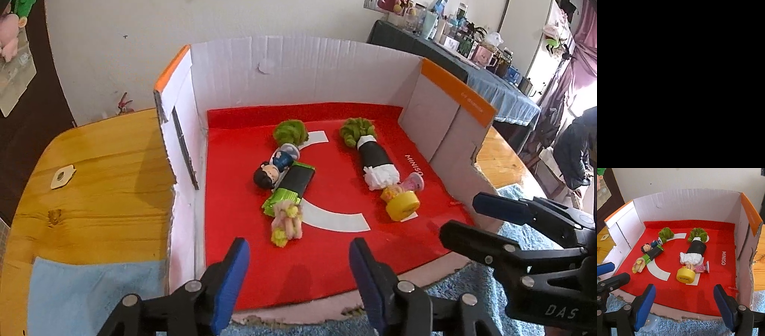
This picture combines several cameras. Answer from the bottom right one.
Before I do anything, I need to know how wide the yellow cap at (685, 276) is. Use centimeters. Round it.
about 3 centimetres
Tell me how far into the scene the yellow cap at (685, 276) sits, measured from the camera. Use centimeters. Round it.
about 16 centimetres
